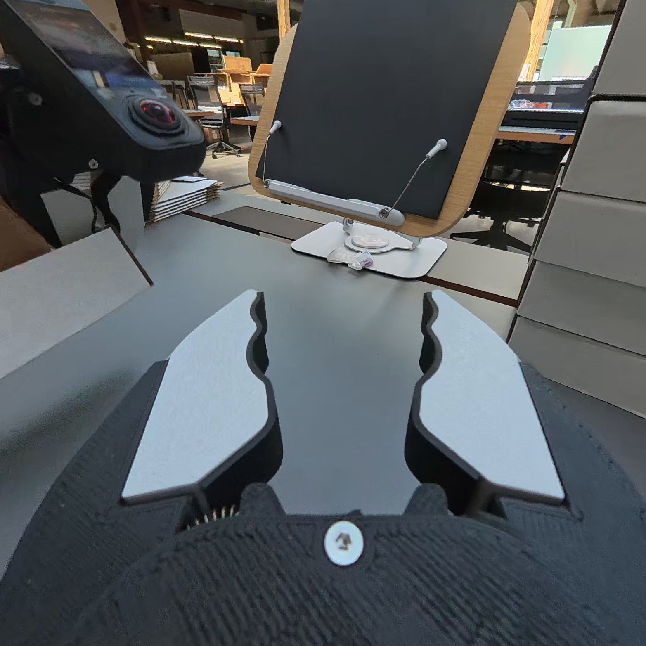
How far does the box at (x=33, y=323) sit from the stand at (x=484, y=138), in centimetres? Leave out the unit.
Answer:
39.1
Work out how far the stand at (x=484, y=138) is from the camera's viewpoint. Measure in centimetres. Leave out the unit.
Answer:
31.1
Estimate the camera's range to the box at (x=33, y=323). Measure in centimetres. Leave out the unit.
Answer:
21.0
